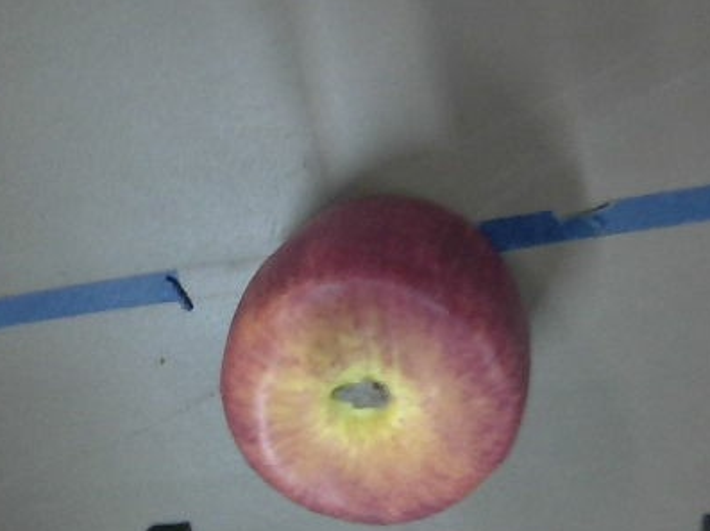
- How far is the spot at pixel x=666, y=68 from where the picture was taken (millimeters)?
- It's 203 mm away.
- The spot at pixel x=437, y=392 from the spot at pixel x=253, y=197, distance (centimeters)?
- I get 8.1 cm.
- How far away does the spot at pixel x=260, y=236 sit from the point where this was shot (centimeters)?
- Maybe 23.8 cm.
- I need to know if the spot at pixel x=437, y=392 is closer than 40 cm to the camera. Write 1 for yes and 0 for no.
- 1
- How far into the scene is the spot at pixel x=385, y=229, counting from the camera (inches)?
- The camera is 7.7 in from the spot at pixel x=385, y=229.
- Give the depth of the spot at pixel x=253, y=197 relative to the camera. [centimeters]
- Roughly 23.4 cm from the viewpoint.
